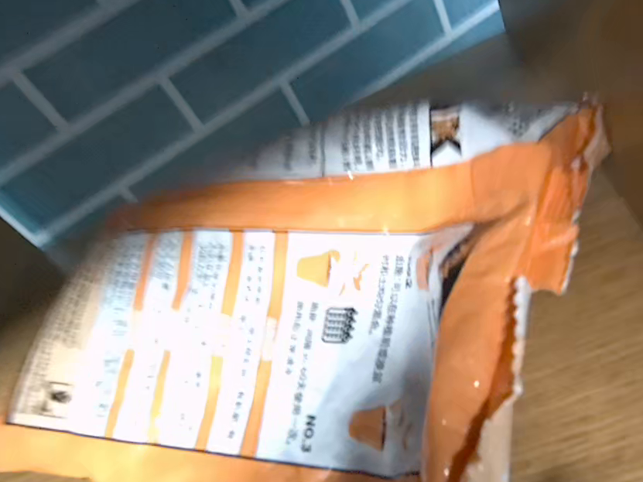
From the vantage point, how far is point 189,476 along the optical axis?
0.474 ft

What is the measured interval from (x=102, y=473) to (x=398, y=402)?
88 mm

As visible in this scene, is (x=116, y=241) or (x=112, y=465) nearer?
(x=112, y=465)

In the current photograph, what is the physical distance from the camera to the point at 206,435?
14.4 cm

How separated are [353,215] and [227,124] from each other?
0.253 meters

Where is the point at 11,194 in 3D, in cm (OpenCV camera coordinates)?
(-18.6, -2.6, 36.0)

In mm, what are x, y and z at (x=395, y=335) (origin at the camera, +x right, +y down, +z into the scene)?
(20, 23, 131)

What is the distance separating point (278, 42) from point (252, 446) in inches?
11.27

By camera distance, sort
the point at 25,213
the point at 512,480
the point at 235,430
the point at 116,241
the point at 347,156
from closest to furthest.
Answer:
the point at 512,480, the point at 235,430, the point at 347,156, the point at 116,241, the point at 25,213

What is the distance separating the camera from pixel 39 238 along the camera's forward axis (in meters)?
0.375

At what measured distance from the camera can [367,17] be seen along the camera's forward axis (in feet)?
1.220

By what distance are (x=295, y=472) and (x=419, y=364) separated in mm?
40

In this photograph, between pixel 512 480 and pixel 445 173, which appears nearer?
pixel 512 480

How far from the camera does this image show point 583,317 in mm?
137

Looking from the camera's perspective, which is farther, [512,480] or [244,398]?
[244,398]

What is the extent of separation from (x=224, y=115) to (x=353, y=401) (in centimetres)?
28.4

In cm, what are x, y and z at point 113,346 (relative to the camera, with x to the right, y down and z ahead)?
(-5.9, 2.9, 16.5)

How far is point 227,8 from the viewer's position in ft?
1.140

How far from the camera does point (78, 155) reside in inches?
14.23

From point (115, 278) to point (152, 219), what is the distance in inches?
0.83

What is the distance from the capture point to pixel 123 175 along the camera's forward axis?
37.5cm

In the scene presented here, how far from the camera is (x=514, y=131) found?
142 millimetres

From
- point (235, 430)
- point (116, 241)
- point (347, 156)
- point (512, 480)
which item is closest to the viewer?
point (512, 480)
